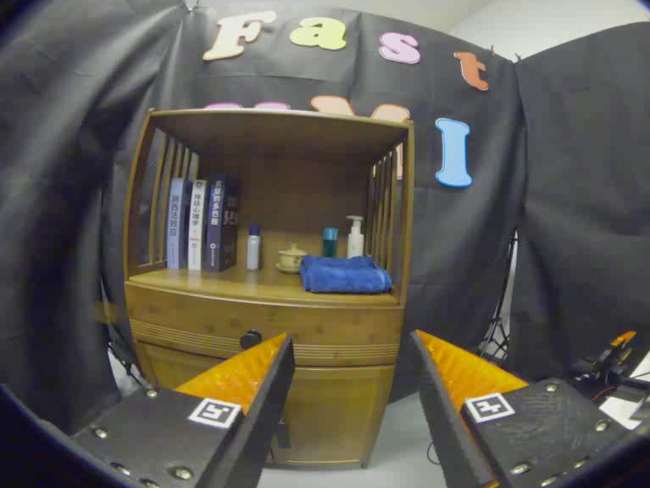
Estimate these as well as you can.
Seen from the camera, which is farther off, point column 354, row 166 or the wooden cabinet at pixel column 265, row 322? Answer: point column 354, row 166
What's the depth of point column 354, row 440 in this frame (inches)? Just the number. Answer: 20.7
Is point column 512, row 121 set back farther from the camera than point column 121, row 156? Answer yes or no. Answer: Yes
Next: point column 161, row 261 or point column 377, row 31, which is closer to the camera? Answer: point column 161, row 261
